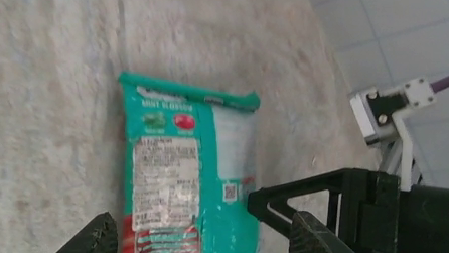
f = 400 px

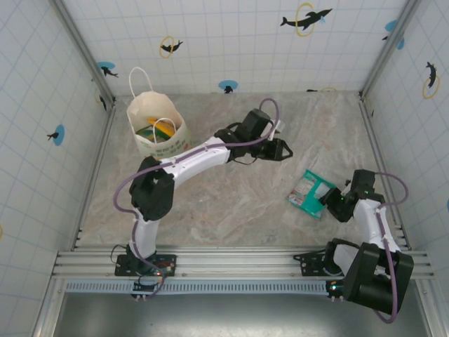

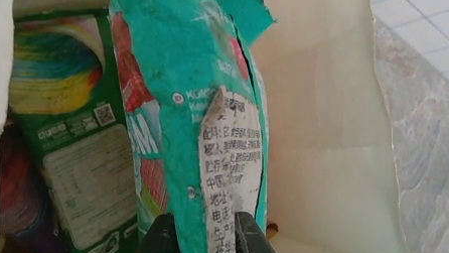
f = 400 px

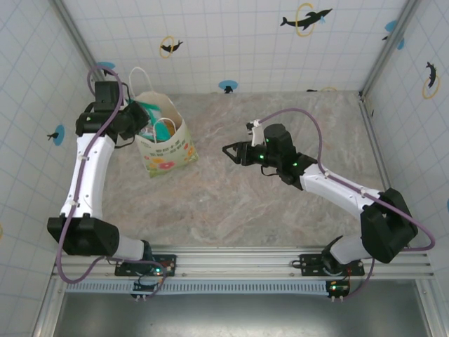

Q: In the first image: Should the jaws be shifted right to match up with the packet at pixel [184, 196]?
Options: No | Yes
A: No
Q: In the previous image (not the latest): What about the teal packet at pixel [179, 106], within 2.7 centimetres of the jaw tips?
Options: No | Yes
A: No
